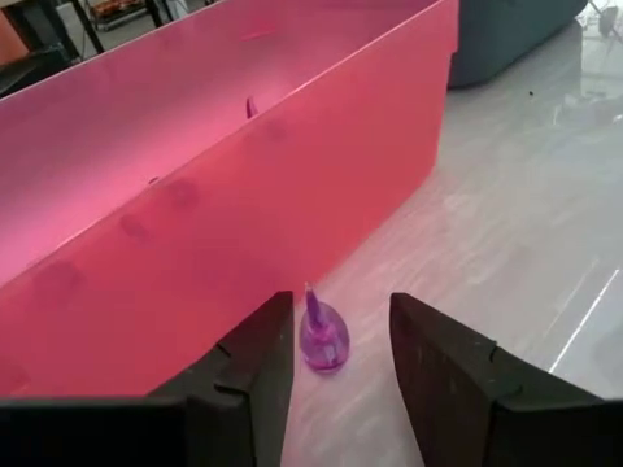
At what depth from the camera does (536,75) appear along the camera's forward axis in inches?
8.75

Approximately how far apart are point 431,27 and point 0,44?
9.515ft

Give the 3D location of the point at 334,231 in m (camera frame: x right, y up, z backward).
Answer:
(0.007, 0.001, -0.133)

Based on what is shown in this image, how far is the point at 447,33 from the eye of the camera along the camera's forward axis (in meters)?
0.14

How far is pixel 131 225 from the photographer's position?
78 mm

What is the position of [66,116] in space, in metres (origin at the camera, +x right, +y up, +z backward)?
(-0.100, 0.048, -0.169)

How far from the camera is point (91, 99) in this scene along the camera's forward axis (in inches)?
6.83

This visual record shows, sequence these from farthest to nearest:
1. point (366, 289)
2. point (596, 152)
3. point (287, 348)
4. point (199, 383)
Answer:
point (596, 152) → point (366, 289) → point (287, 348) → point (199, 383)

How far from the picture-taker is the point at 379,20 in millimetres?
171

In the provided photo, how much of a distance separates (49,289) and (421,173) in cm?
13.3

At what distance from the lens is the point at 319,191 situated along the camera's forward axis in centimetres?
11.8

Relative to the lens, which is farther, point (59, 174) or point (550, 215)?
point (59, 174)

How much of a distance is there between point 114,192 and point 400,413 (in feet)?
0.50

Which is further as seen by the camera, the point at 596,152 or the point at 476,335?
the point at 596,152

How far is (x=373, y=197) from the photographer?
0.470 feet

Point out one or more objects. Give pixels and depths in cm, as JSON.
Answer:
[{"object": "purple trinket", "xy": [322, 340], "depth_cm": 12.1}, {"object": "pink bin", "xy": [184, 195], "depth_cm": 8.4}]

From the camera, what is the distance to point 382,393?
10.8 cm
